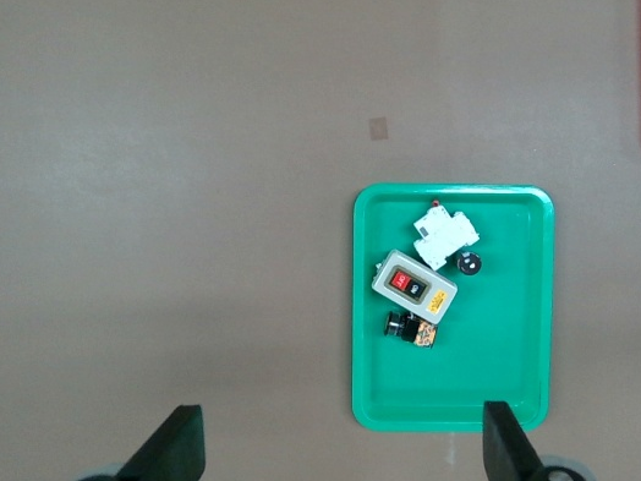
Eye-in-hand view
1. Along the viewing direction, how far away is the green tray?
0.65 m
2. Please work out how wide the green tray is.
0.26 m
